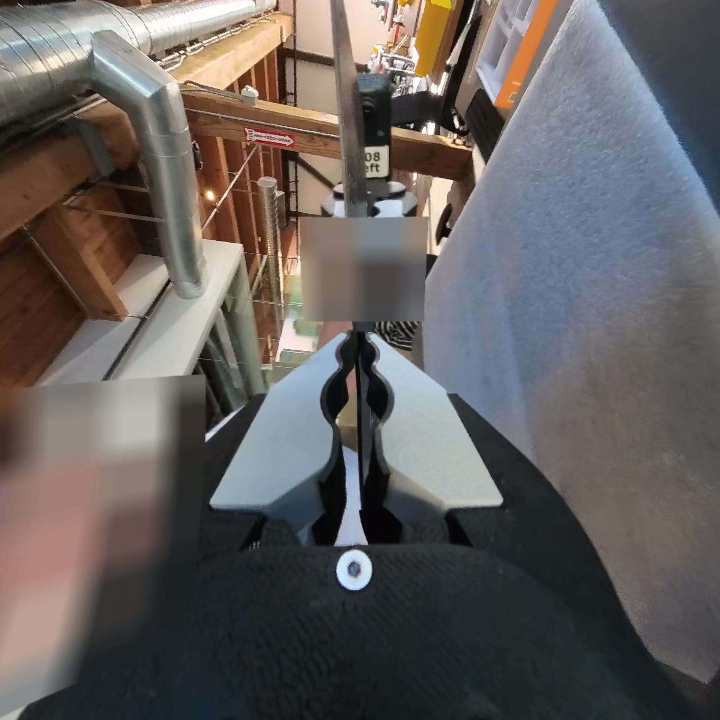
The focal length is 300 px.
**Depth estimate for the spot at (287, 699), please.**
Approximately 3.8 centimeters.

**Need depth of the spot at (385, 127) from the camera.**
Approximately 27.9 centimeters.

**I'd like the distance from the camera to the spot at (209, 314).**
Approximately 311.3 centimeters.

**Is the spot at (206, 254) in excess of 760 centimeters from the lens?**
No.

